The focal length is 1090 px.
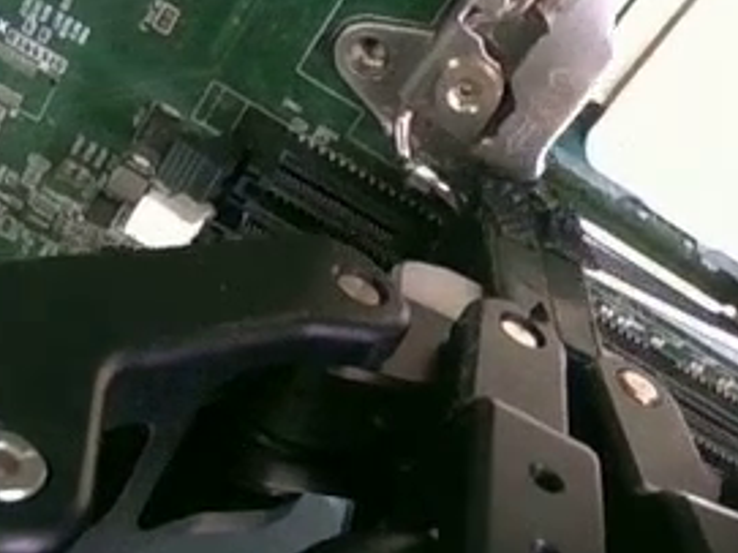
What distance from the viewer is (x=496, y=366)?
0.110 m

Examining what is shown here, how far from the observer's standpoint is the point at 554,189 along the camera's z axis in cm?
15.1

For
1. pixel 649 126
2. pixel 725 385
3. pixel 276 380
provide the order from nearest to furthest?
pixel 276 380 < pixel 649 126 < pixel 725 385

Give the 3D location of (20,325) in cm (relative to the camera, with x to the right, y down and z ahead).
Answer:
(-2.7, 0.4, 8.5)

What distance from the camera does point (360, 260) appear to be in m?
0.117

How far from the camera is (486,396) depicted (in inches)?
3.93

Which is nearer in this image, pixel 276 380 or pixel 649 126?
pixel 276 380

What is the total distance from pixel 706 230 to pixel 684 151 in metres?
0.013

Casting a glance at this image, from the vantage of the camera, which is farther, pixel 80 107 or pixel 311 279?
pixel 80 107

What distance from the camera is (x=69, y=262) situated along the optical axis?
0.094 meters

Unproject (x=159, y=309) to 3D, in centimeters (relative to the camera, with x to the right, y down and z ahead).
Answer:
(-1.8, 0.3, 9.4)

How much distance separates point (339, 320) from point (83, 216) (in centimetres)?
7.1

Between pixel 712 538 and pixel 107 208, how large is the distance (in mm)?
103

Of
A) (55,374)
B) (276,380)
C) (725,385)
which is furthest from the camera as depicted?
(725,385)

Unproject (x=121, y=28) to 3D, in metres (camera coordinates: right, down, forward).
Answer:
(-0.033, -0.033, 0.147)

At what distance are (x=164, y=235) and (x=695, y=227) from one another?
7.1 cm

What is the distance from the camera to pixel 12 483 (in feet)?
0.232

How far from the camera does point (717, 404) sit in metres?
0.171

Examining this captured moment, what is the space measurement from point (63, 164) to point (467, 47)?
0.061 meters

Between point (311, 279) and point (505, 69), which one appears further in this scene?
point (505, 69)

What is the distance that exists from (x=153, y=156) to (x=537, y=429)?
8.1cm

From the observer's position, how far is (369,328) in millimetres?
107

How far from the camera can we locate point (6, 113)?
0.155 meters
